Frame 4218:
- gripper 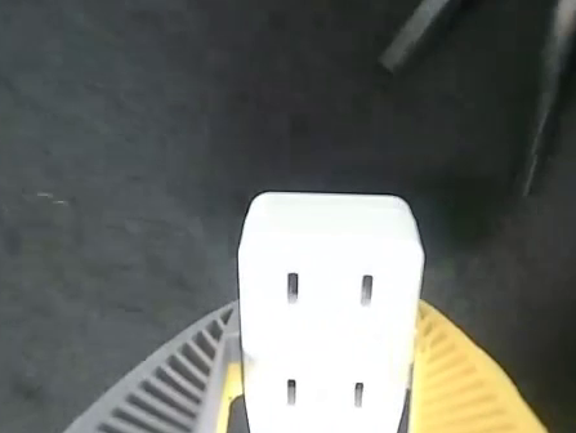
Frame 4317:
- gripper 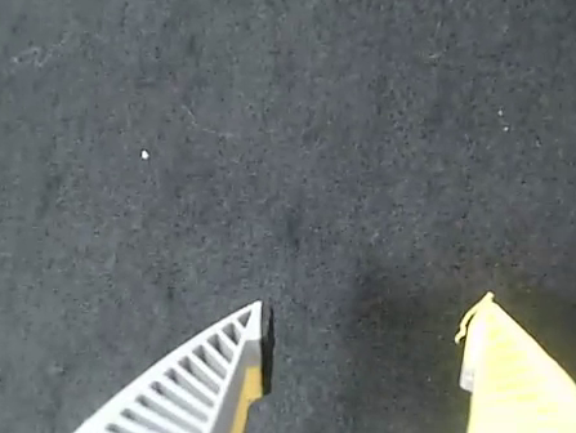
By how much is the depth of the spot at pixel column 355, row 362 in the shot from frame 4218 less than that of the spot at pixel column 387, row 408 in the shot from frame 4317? 0.026 m.
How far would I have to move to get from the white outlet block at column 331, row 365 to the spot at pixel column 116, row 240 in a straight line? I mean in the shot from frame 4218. 0.064 m.
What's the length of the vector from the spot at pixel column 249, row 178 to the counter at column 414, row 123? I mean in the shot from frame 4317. 0.045 m.
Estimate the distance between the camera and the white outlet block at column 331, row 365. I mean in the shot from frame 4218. 0.116 m.
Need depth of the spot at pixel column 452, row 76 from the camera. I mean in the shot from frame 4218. 0.125 m.
